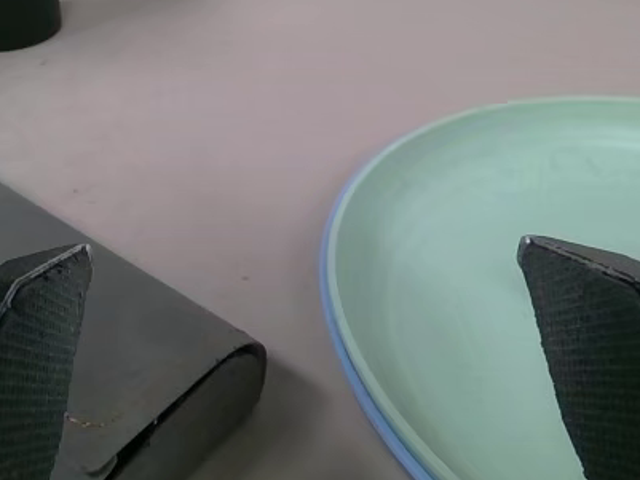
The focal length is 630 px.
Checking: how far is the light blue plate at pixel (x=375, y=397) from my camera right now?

That's 5.1 inches.

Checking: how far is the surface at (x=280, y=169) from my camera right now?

That's 9.6 inches.

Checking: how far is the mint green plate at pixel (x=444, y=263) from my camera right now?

That's 7.9 inches.

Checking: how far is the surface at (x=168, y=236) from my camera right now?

That's 8.4 inches.

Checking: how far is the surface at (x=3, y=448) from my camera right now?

That's 2.6 inches.

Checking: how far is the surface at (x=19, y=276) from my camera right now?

That's 3.0 inches.

